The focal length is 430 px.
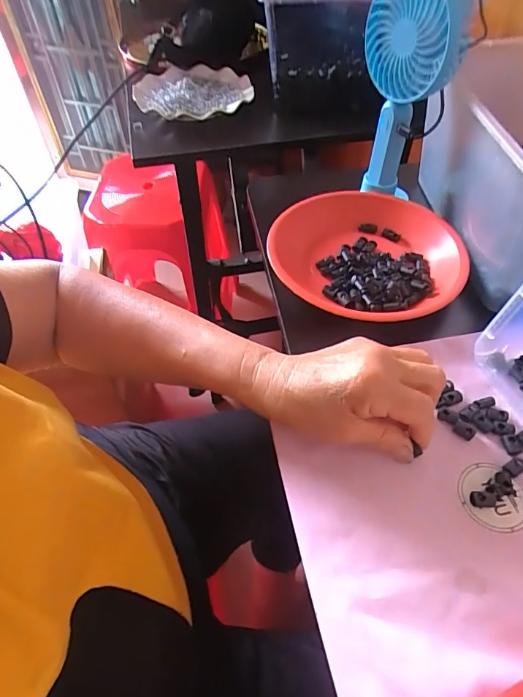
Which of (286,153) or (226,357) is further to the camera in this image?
(286,153)

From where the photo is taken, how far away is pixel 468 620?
0.832ft

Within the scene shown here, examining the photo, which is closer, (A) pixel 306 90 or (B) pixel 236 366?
(B) pixel 236 366

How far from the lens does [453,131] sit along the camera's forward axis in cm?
46.8

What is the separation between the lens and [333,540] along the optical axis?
0.28 metres

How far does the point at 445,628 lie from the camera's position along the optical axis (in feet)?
0.82

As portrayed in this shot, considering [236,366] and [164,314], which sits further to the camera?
[164,314]

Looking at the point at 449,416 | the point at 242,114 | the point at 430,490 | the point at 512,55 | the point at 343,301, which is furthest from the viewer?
the point at 242,114

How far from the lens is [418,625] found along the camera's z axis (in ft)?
0.83

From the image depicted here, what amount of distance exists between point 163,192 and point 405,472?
2.872ft

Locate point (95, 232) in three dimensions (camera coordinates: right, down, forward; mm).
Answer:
(-376, -262, 966)

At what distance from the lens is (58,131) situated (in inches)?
59.72

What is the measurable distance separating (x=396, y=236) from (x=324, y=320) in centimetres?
15.9

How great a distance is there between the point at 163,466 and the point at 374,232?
0.36 metres

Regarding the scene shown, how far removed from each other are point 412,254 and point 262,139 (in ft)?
0.97

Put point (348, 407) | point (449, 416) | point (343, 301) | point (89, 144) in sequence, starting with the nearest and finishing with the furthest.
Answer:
1. point (348, 407)
2. point (449, 416)
3. point (343, 301)
4. point (89, 144)

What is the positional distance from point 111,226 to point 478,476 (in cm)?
88.4

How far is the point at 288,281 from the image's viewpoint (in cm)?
40.2

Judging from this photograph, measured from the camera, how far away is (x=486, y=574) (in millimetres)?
267

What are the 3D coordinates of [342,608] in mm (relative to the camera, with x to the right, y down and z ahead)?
(50, 158, 259)

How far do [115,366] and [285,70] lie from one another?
1.752 ft

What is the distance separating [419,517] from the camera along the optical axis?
29.1cm

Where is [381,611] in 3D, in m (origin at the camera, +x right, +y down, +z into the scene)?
(0.073, 0.159, 0.257)
